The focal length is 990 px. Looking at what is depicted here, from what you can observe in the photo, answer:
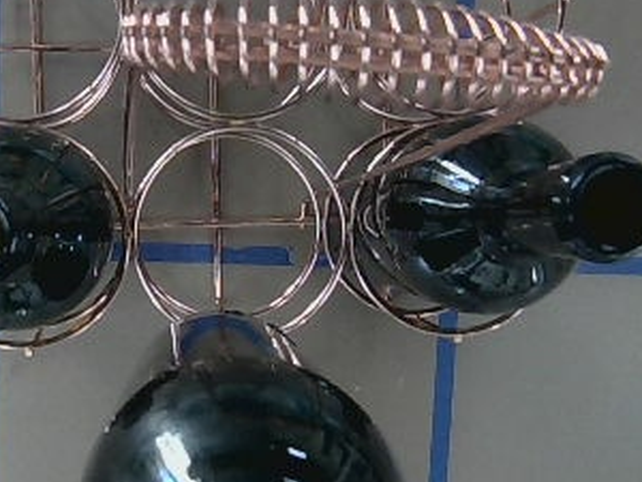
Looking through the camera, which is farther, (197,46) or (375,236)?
(375,236)

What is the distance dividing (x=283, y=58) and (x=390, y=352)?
35.0cm

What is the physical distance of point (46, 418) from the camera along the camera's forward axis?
49.0cm

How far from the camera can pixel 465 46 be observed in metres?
0.187

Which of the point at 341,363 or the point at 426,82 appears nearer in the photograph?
the point at 426,82

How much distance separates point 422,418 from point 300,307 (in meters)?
0.087

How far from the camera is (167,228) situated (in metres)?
0.494

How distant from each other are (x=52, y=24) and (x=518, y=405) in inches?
12.14

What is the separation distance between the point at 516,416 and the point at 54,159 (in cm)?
30.5

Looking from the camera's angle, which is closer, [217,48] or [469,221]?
[217,48]

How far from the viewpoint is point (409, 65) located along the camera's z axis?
0.608 ft

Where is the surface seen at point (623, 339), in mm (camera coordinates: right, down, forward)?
(157, 52, 539)

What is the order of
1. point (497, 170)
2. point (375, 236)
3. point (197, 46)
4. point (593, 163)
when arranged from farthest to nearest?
point (375, 236), point (497, 170), point (593, 163), point (197, 46)

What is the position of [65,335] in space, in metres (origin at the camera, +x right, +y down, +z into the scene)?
(-0.120, 0.044, 0.455)

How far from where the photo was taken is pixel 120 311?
492 millimetres

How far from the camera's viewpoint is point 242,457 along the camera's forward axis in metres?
0.185

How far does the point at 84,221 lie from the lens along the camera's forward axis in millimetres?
321

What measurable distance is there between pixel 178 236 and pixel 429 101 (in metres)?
0.319

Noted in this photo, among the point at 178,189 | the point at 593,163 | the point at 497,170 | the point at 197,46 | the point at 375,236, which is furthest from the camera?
the point at 178,189

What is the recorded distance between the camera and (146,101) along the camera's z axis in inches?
19.21

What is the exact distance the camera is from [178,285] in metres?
0.498

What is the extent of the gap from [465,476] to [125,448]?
36.3cm

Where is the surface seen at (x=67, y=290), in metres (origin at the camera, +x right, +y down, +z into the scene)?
(-0.085, 0.016, 0.324)
